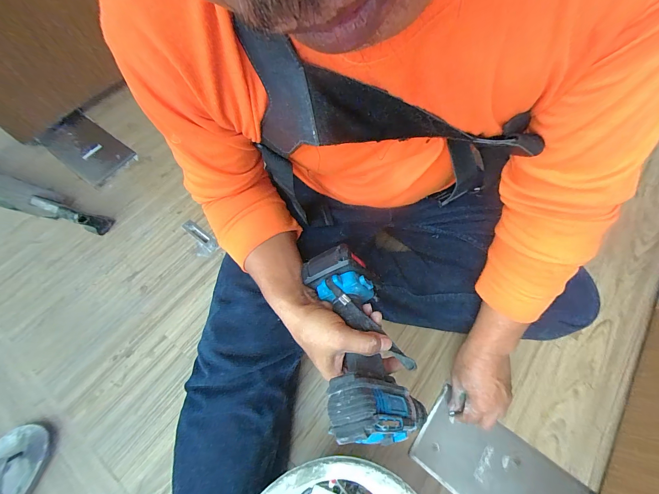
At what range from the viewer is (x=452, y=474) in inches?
17.71

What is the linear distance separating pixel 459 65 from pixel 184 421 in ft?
1.62

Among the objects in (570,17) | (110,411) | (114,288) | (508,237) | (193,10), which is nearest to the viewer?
(570,17)

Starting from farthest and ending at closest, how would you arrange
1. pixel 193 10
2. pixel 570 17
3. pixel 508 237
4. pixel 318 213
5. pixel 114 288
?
pixel 114 288
pixel 318 213
pixel 508 237
pixel 193 10
pixel 570 17

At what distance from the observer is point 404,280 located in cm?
50.7

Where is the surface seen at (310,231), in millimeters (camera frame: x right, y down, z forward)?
(-27, -23, 437)

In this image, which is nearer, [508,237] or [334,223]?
[508,237]

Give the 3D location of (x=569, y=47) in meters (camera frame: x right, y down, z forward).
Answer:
(0.150, -0.125, 0.184)

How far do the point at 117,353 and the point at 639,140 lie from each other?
0.75 metres

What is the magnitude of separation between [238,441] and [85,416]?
12.38 inches

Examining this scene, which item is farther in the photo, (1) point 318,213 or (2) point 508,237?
(1) point 318,213

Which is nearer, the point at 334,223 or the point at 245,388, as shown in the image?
the point at 245,388

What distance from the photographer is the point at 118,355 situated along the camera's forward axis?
0.53m

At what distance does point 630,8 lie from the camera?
0.17m

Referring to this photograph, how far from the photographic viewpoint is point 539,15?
0.17 meters

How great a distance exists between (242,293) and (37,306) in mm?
492

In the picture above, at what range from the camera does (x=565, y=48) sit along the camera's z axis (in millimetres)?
184

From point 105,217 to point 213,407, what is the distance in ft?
1.66

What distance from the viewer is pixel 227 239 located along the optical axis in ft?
1.28

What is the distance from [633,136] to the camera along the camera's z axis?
0.770ft

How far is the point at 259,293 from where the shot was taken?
40.4cm

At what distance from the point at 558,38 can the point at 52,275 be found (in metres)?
0.83

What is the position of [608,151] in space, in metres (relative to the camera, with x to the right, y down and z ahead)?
(0.232, -0.080, 0.245)
